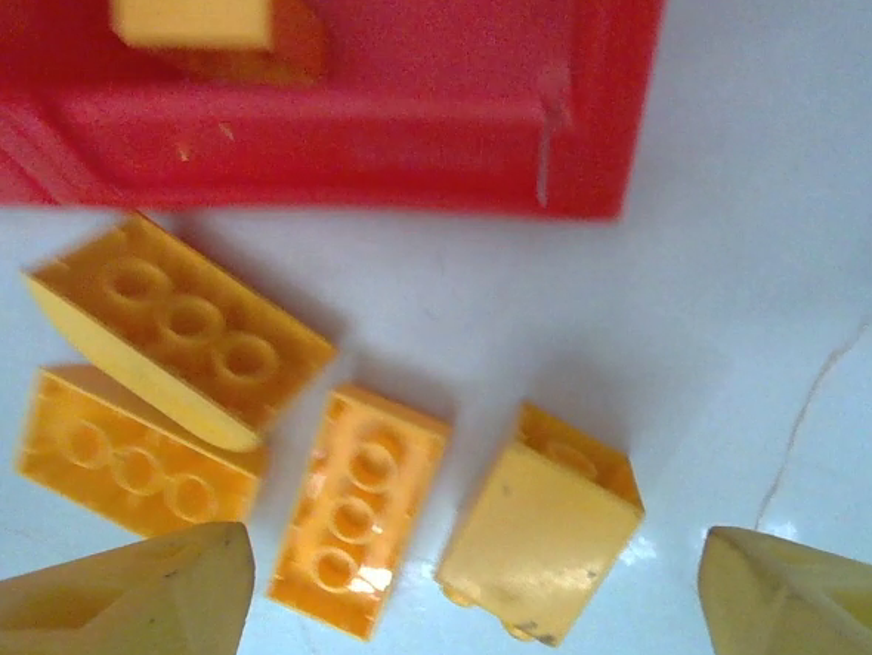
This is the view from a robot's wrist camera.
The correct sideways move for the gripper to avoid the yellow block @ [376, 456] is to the right.
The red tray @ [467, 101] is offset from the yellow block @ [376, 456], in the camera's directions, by 0.024 m right, 0.070 m up and 0.053 m back.
